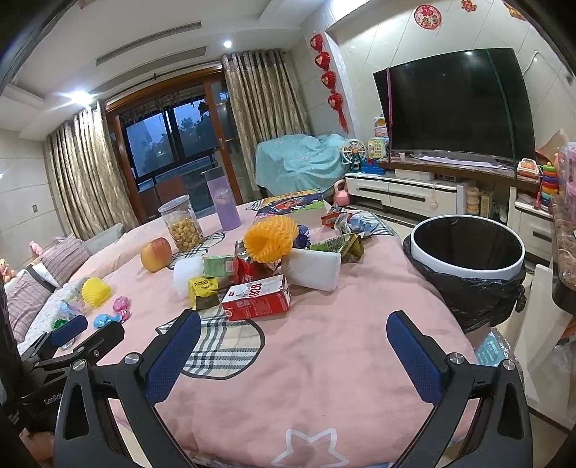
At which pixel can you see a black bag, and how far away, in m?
[468,248], 0.325 m

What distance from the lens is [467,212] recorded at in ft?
3.36

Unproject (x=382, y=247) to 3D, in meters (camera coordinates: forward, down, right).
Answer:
(0.353, -0.004, 0.151)

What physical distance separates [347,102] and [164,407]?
7.810 ft

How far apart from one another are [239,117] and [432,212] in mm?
2295

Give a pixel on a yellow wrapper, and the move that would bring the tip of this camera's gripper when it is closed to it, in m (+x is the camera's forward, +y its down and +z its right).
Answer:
(203, 286), offset (0.183, 0.018, -0.136)

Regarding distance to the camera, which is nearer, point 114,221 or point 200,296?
point 200,296

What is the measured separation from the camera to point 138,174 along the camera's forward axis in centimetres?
306.0

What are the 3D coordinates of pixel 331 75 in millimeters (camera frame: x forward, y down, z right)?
(1705, -1748, 380)

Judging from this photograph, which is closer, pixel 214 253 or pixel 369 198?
pixel 214 253

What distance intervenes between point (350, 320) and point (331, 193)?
1.91 meters

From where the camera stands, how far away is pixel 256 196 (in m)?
2.70

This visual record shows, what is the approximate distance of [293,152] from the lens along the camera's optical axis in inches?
84.28

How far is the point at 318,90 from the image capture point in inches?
85.44

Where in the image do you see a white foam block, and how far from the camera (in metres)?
(312, 269), 0.292 metres

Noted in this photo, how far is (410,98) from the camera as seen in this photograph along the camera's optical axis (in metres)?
1.13

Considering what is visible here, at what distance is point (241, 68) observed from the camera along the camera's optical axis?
2.04 metres

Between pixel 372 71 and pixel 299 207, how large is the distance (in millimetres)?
1890

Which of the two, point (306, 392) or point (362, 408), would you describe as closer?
point (362, 408)

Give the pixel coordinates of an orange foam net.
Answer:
(270, 239)

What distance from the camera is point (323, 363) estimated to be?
19.6 centimetres
